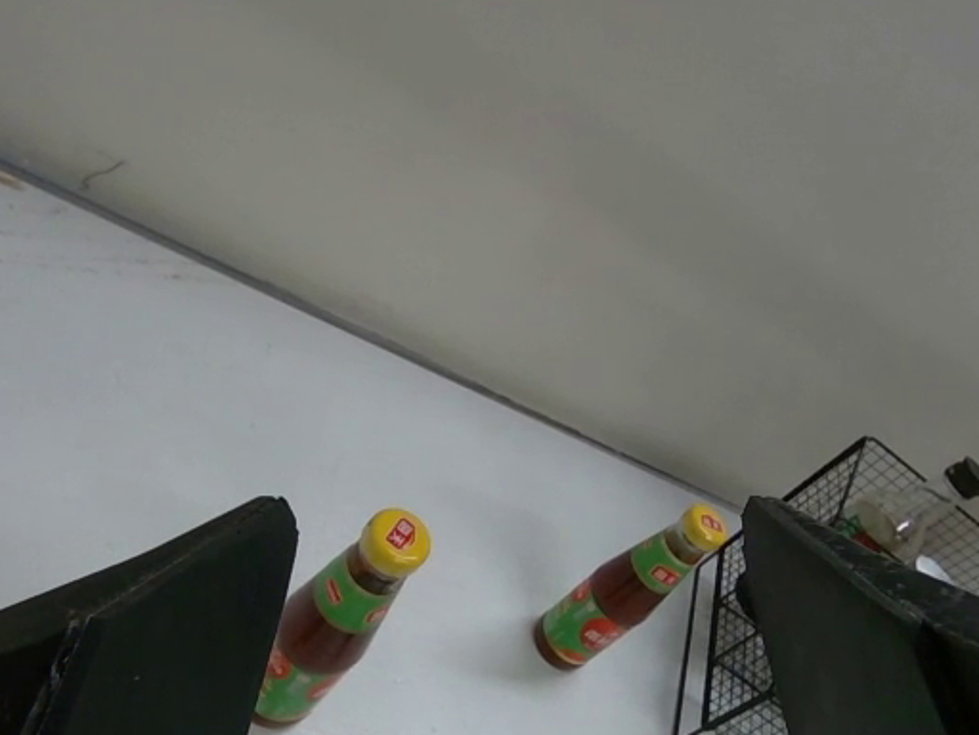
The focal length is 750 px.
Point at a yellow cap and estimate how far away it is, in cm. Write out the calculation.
Location: (394, 542)
Endpoints: (372, 519), (418, 565)
Size in pixels = sqrt((418 - 372)^2 + (565 - 519)^2) = 65 px
Physical size ≈ 3.0 cm
Distance = focal length * physical size / size in pixels = 750 * 3.0 / 65 = 34.6 cm
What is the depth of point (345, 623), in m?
0.375
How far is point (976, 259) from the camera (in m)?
0.726
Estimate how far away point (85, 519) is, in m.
0.464
